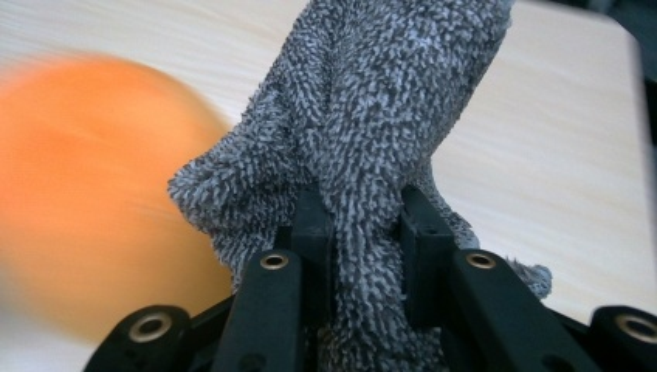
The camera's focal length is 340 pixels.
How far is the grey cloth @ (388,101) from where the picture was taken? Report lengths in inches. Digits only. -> 3.3
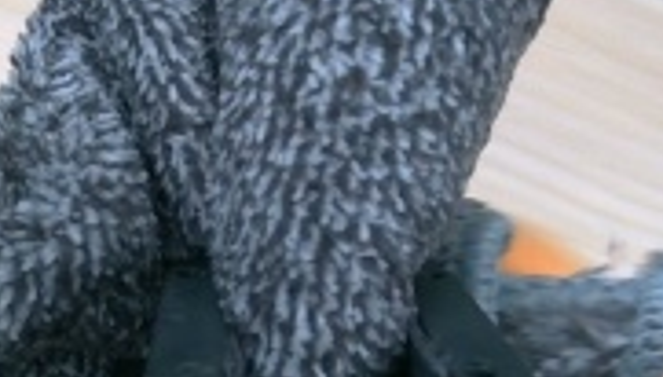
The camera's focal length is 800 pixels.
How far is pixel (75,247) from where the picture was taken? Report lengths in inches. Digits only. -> 3.5
